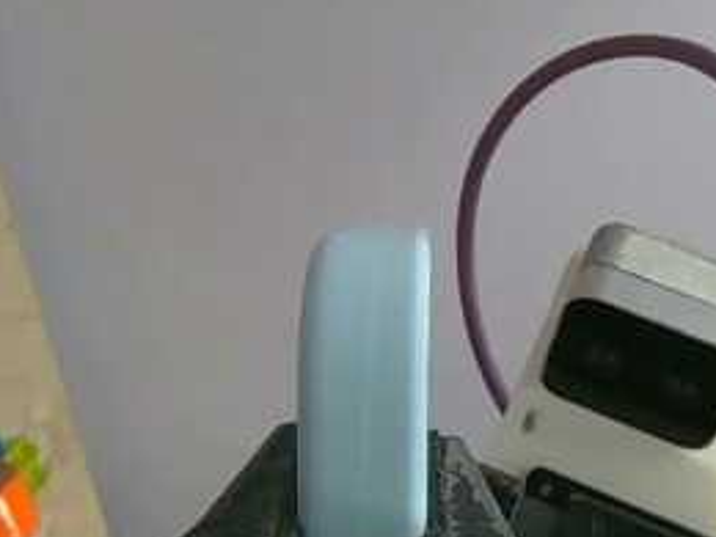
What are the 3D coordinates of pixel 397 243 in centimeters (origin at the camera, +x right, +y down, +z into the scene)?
(0.4, -0.2, 11.5)

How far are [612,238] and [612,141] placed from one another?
536 millimetres

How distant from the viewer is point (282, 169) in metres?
0.808

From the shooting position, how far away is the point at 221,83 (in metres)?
0.810

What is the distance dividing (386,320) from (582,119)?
0.683 meters

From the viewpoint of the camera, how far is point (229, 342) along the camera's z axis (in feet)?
2.710

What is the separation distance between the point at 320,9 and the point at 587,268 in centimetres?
57.8

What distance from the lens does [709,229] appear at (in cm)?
76.2

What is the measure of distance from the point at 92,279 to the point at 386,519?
2.468 ft

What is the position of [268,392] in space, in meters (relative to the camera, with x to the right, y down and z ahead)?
(-0.060, 0.085, 0.825)

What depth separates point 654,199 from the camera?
76.7 cm

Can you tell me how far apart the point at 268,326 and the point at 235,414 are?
0.219ft

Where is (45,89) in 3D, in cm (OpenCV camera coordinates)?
(-21.4, -12.3, 83.0)

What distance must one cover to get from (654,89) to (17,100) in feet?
1.423

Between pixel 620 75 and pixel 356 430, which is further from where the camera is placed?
pixel 620 75

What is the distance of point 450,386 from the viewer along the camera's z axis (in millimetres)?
797

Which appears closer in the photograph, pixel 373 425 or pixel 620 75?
pixel 373 425

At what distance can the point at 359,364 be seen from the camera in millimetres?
111

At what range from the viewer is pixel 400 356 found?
11.1cm

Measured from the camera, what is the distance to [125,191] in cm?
82.7
